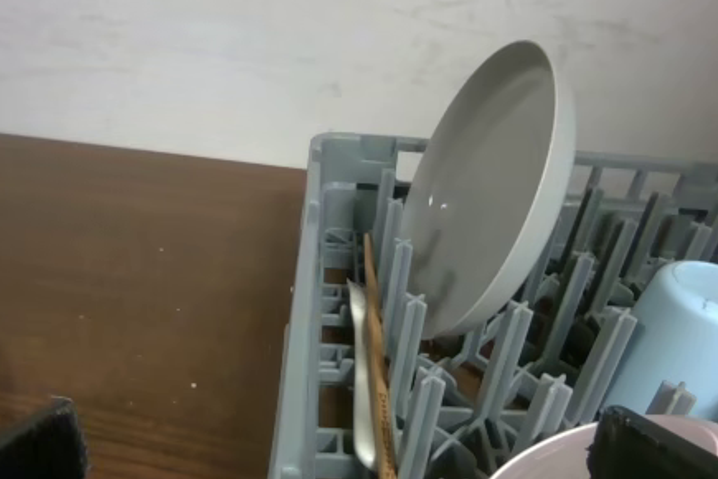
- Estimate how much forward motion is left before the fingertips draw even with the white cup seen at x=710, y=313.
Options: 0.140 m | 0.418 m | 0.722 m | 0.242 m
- 0.140 m
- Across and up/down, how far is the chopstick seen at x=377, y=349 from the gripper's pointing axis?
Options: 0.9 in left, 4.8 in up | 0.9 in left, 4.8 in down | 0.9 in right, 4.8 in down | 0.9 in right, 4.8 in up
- 0.9 in right, 4.8 in down
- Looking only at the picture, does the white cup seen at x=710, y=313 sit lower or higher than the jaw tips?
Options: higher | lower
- higher
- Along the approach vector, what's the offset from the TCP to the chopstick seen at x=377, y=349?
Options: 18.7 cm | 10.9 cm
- 18.7 cm
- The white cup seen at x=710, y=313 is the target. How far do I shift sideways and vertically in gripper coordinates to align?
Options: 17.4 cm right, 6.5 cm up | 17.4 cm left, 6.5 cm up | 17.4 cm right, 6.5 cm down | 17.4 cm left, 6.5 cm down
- 17.4 cm right, 6.5 cm down
